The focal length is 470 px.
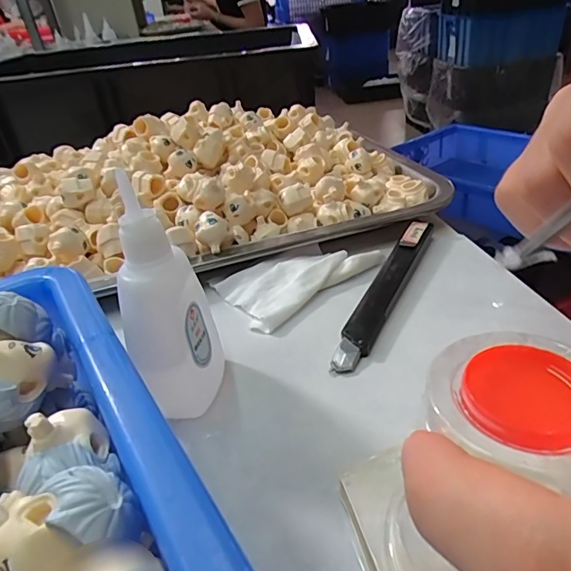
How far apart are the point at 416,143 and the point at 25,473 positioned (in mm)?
784

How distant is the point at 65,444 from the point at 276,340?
12.4 cm

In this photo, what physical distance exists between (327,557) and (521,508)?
95 millimetres

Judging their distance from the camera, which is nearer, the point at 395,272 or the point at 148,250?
the point at 148,250

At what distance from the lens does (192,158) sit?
0.322 m

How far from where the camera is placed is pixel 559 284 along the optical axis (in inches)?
23.18

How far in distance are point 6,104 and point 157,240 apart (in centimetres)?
44.9

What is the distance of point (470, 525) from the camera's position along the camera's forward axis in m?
0.069

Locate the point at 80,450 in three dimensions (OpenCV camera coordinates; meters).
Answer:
(-0.051, 0.041, 0.117)

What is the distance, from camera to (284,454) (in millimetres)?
175

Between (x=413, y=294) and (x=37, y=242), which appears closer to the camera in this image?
(x=413, y=294)

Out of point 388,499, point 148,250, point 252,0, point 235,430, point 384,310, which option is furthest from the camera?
point 252,0

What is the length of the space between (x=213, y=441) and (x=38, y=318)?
7.8cm

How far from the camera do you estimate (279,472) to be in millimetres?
168

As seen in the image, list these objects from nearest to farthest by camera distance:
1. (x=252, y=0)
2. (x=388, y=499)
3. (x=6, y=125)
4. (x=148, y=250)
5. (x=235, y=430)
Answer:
(x=388, y=499) < (x=148, y=250) < (x=235, y=430) < (x=6, y=125) < (x=252, y=0)

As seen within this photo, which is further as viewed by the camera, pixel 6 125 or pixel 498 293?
pixel 6 125

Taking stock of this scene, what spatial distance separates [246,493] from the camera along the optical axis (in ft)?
0.533

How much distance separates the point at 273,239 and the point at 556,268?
43.7cm

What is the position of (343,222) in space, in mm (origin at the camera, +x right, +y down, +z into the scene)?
(36, -39, 291)

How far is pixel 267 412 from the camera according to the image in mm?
193

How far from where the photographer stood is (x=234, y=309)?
255mm

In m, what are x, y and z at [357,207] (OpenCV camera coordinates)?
(0.048, -0.052, 0.311)

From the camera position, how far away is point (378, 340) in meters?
0.218
